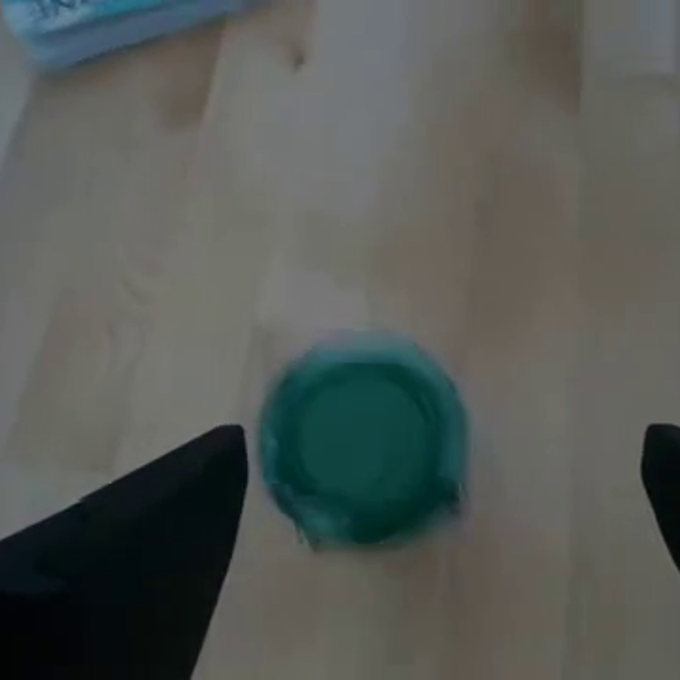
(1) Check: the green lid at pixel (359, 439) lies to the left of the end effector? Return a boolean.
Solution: True
